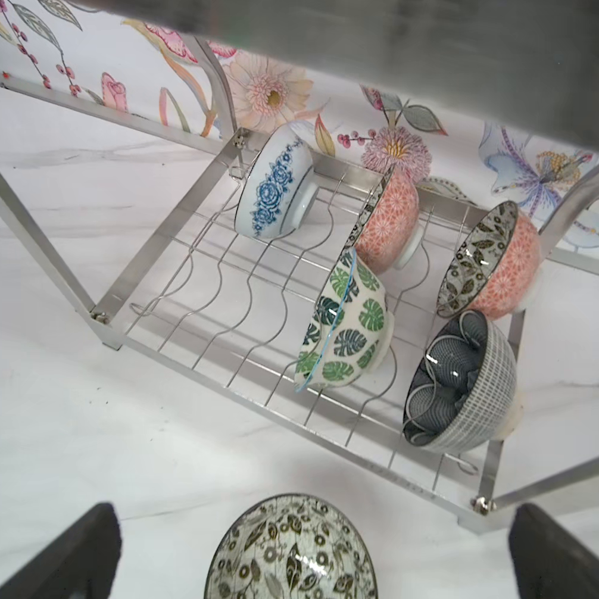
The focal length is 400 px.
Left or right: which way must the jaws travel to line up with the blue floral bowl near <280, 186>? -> left
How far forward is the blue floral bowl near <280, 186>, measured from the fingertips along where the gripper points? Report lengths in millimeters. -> 319mm
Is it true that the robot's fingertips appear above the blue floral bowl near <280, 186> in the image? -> no
